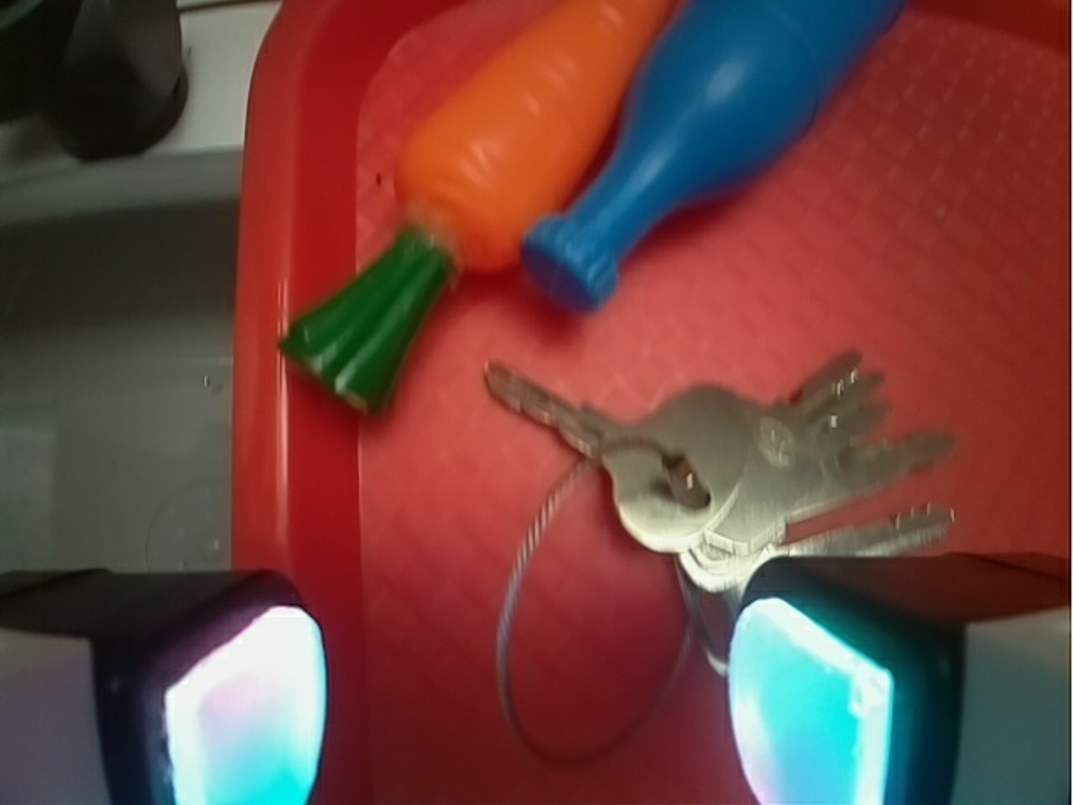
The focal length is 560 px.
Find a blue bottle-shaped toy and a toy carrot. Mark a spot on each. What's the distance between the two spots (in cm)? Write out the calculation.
Blue bottle-shaped toy: pixel (740, 76), depth ≈ 9.1 cm
Toy carrot: pixel (508, 146), depth ≈ 9.1 cm
Difference across the image ≈ 4.2 cm
Depth difference = 9.1 - 9.1 = 0.0 cm
Distance = √(difference across the image² + depth difference²) = √(4.2² + 0.0²) = 4.2 cm
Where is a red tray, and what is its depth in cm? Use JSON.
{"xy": [902, 238], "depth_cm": 11.4}
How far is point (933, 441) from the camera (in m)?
0.106
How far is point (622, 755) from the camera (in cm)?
9.7
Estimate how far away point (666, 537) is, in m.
0.095
